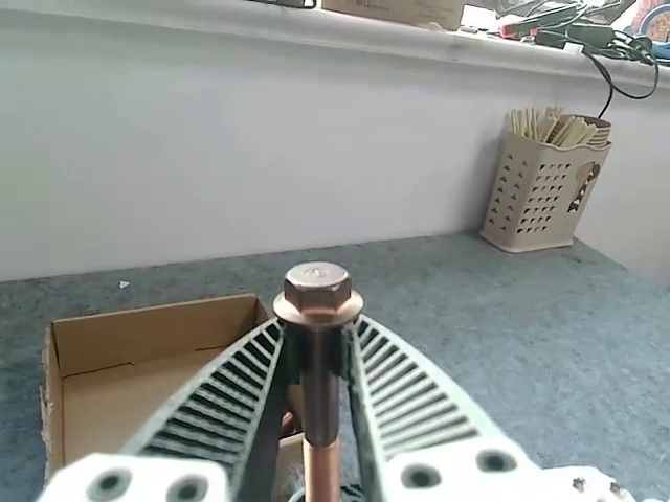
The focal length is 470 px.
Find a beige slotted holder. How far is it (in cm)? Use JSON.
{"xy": [539, 183], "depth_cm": 60.7}
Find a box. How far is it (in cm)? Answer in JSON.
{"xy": [157, 318], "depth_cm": 36.5}
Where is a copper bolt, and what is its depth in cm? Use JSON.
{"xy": [318, 299], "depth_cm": 11.3}
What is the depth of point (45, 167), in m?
0.416
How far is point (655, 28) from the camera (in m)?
0.784
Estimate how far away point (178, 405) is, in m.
0.095
